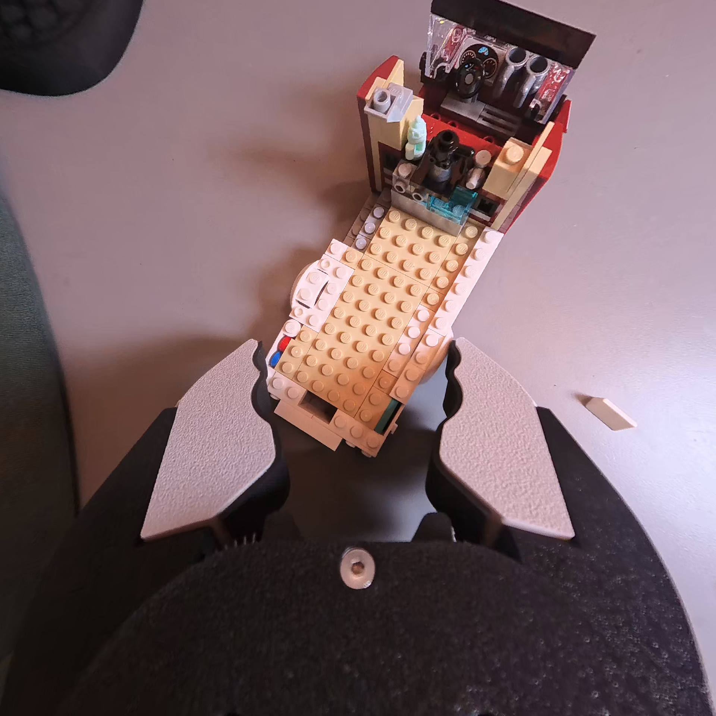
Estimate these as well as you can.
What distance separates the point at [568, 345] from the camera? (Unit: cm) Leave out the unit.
13.7

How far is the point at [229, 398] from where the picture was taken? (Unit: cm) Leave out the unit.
9.1

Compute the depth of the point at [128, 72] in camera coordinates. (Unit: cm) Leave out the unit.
17.7

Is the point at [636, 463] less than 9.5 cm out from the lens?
no

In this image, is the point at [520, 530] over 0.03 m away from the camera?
yes

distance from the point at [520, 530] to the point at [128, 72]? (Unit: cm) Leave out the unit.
28.7

